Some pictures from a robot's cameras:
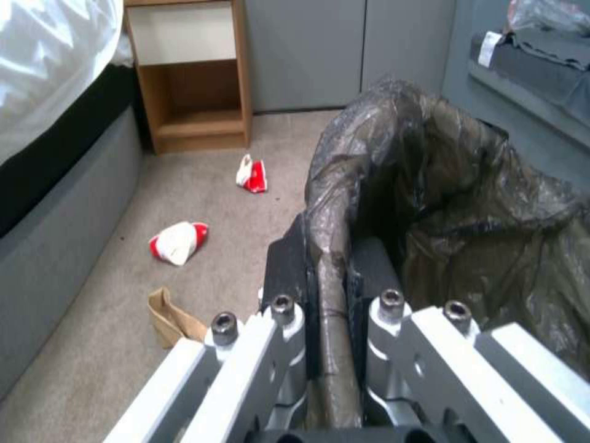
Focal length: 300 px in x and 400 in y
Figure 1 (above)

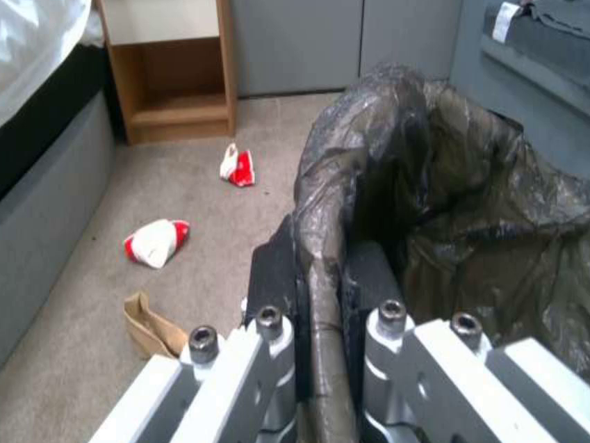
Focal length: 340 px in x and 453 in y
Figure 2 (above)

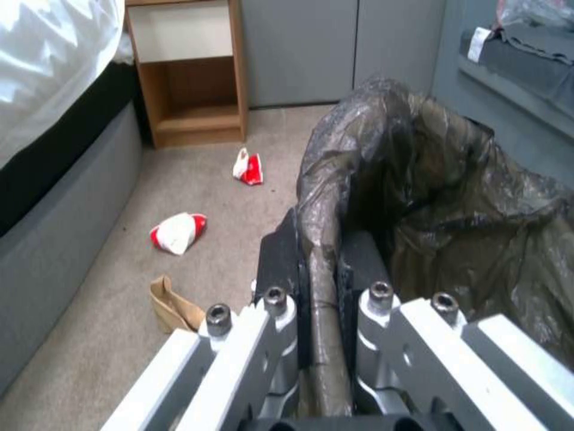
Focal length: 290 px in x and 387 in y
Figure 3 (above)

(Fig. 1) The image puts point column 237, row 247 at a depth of 35in.
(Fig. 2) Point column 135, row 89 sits 51in from the camera.
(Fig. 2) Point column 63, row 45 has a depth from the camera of 31in.
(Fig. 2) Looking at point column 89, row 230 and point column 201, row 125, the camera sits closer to point column 89, row 230.
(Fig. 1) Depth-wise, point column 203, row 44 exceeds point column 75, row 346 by 17in.
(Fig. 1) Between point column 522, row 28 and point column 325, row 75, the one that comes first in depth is point column 522, row 28.
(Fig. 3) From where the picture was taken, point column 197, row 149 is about 51in away.
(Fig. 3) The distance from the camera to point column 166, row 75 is 54in.
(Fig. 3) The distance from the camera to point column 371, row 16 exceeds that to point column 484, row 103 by 10in.
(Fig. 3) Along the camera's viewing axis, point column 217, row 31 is 43in out.
